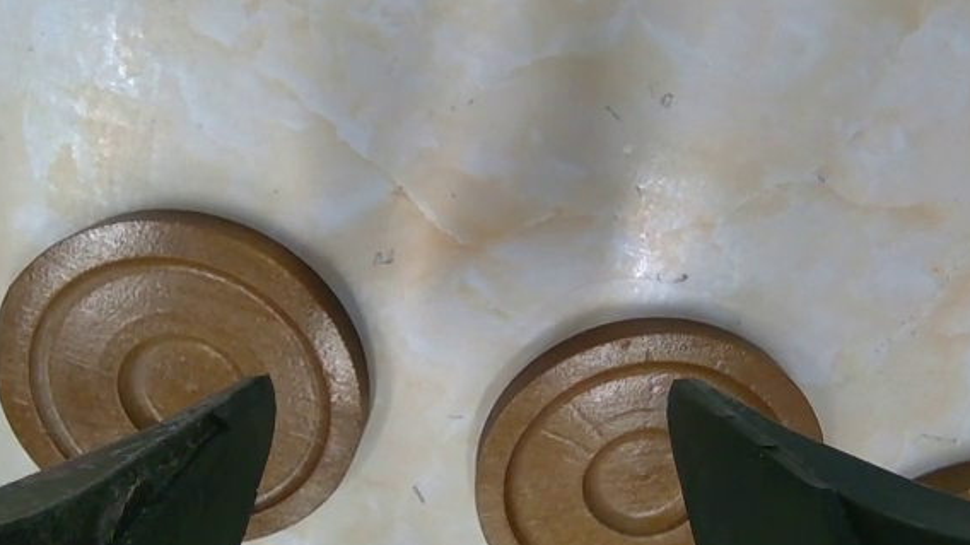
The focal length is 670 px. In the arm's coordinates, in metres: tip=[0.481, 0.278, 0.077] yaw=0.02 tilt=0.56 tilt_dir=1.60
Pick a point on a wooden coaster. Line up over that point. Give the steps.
Wooden coaster: at (151, 310)
Where the gripper would land: (473, 303)
Error right in the picture ≈ -0.092 m
Error up in the picture ≈ 0.000 m
Picture right, in the arm's axes = (cos(yaw), sin(yaw)) = (cos(0.02), sin(0.02)) = (1.000, 0.020)
Picture up, in the arm's axes = (-sin(yaw), cos(yaw)) = (-0.020, 1.000)
Move = error right * picture right + error up * picture up = -0.092 * (1.000, 0.020) + 0.000 * (-0.020, 1.000) = (-0.092, -0.002) m
New position = tip + move = (0.481, 0.278) + (-0.092, -0.002) = (0.389, 0.276) m
Length of the move = sqrt((-0.092)^2 + (-0.002)^2) = 0.092 m
Lined up already (within 0.02 m)? 0.092 >= 0.02, so no
